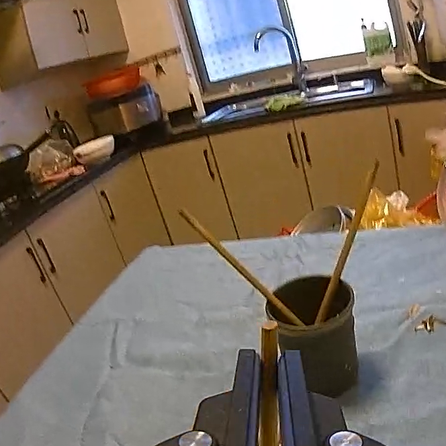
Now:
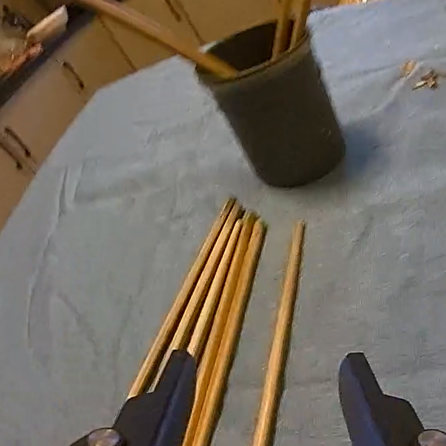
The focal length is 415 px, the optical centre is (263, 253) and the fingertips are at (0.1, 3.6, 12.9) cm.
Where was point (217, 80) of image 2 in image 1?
[283, 324]
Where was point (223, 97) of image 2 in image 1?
[283, 337]
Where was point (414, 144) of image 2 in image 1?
[408, 379]
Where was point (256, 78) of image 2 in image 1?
[313, 332]
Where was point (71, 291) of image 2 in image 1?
[125, 437]
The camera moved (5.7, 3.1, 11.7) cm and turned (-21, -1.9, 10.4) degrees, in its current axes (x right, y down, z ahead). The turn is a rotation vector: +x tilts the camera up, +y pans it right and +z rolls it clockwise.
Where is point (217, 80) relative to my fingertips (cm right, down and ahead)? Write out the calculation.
Same point in image 1: (283, 324)
Lens distortion: too large to triangulate
Depth by eye ~ 23.2 cm
Right of the camera ~ -2.7 cm
Down from the camera ~ -10.3 cm
Offset = (right, down, depth) - fingertips = (-2.7, -10.3, 23.2) - (0.1, 3.6, 12.9) = (-2.8, -13.9, 10.3) cm
Between the fingers? no
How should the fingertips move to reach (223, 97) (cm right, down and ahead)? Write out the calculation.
Same point in image 1: (283, 337)
Lens distortion: too large to triangulate
Depth by eye ~ 24.3 cm
Right of the camera ~ -2.5 cm
Down from the camera ~ -9.7 cm
Offset = (right, down, depth) - fingertips = (-2.5, -9.7, 24.3) - (0.1, 3.6, 12.9) = (-2.6, -13.3, 11.4) cm
Between the fingers? no
